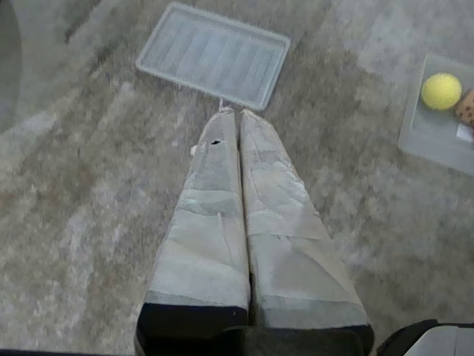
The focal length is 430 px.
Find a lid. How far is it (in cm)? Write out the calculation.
Location: (214, 55)
Opposite edges: (151, 33), (278, 75)
Size in pixels = sqrt((278 - 151)**2 + (75 - 33)**2) = 134 px
Physical size ~ 27.3 cm
Distance from the camera = focal length * physical size / size in pixels = 430 * 27.3 / 134 = 87.6 cm
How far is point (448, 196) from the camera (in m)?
0.74
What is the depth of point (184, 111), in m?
0.81
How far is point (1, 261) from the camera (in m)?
0.69
